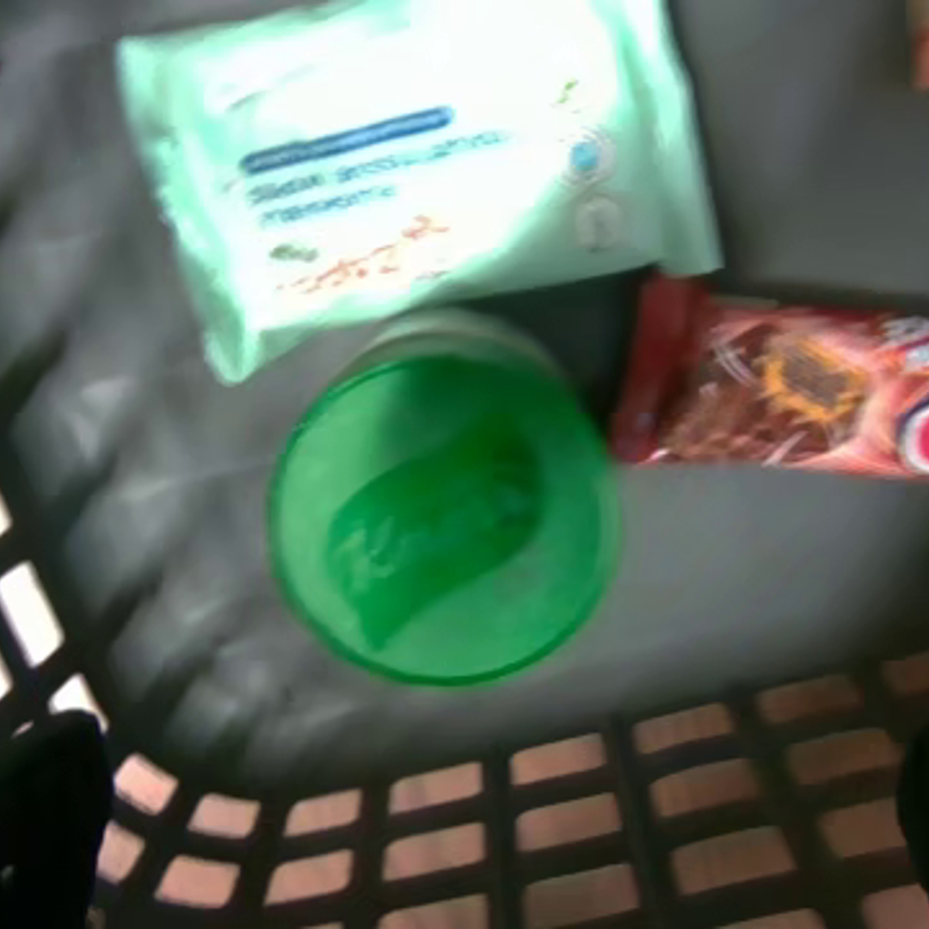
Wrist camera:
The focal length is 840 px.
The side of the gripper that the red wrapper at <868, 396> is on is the right.
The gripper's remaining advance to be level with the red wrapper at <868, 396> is 13.5cm.
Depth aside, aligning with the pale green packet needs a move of 1.8cm to the left and 5.2cm up.
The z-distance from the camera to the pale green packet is 19.3cm.
